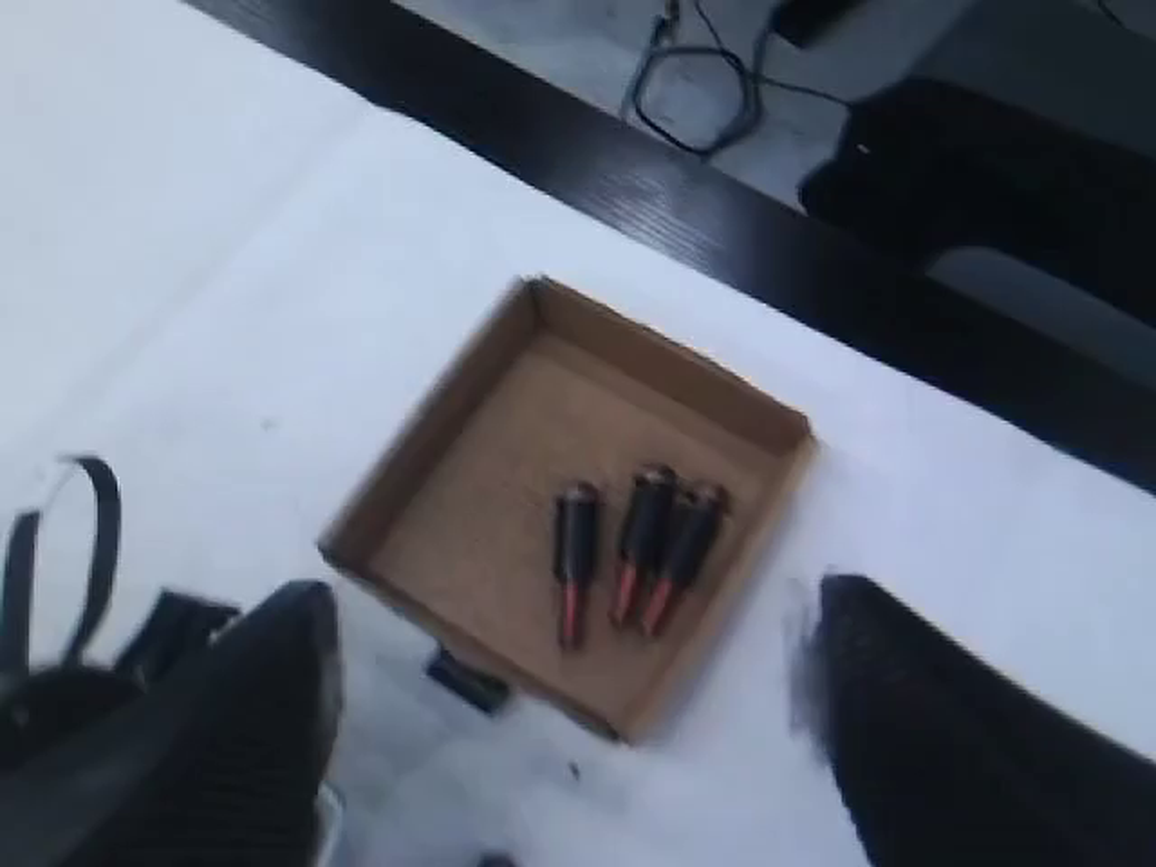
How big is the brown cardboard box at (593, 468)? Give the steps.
Real size ≈ 15.8 cm
Edges: (476, 663), (672, 340)
Size in pixels = √((672 − 476)² + (663 − 340)²) = 378 px
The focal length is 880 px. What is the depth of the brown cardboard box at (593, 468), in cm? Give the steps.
Distance from the camera = focal length × real size / size in pixels = 880 × 15.8 / 378 = 36.8 cm
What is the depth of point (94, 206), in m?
0.46
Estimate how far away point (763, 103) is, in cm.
133.9
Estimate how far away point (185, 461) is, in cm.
41.2
